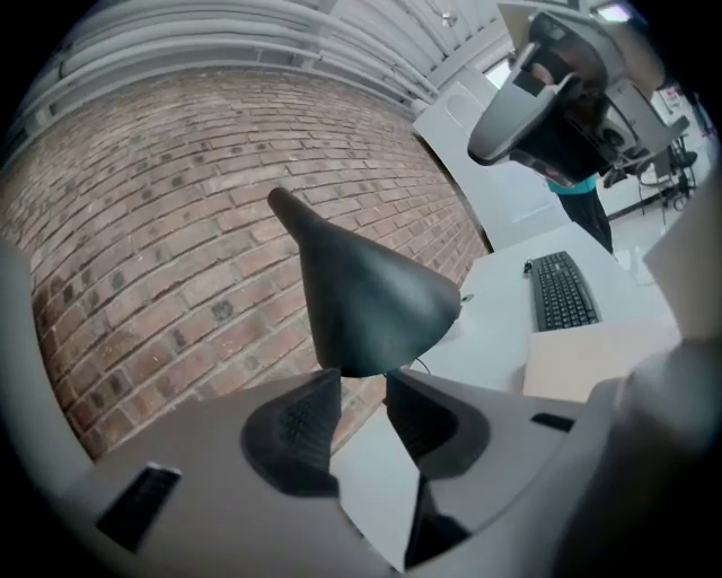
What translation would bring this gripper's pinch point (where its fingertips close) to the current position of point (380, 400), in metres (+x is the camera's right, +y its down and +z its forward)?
(0.043, 0.241, 0.294)

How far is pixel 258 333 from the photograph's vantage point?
30.2 cm

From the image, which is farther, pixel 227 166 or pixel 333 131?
pixel 333 131

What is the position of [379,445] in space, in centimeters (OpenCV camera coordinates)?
(3.9, 33.5, 28.8)

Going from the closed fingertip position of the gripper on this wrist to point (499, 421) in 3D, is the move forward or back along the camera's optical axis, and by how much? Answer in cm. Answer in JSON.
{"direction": "back", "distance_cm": 6.9}

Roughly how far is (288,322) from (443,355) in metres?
0.42

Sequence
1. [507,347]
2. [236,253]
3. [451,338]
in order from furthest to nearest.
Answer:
1. [451,338]
2. [507,347]
3. [236,253]

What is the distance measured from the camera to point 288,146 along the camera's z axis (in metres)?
0.44

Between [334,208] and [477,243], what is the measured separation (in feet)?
4.13

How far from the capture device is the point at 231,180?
32.4 centimetres

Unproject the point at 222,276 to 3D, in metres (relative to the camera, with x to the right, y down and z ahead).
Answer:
(-0.276, -0.026, 0.285)

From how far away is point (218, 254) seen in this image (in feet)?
0.94

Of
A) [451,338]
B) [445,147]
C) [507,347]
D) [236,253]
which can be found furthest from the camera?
[445,147]

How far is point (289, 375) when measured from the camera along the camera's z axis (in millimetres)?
311

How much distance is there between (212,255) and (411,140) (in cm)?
154.0

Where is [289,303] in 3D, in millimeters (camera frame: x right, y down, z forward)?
(-155, 30, 350)

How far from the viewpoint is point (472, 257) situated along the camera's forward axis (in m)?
1.02

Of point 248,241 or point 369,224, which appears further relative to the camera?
point 369,224

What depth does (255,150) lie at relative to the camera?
37.2cm

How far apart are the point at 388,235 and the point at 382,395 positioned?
0.51m

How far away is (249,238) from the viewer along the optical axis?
12.99 inches

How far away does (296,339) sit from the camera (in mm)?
339

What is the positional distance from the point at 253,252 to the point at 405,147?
3.976 ft

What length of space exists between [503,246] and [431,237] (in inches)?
39.54

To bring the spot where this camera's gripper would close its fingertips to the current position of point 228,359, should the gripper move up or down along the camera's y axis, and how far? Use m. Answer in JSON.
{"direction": "down", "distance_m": 0.078}

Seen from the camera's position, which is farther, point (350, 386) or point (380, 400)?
point (380, 400)

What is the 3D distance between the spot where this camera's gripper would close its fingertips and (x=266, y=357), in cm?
28.3
